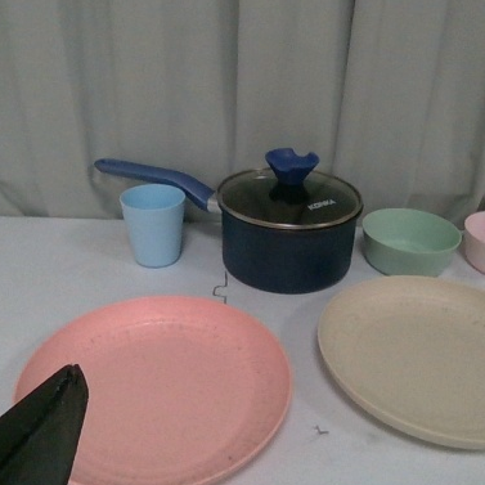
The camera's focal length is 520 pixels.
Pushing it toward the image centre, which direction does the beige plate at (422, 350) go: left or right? left
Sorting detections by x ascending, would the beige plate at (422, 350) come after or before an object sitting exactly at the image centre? after
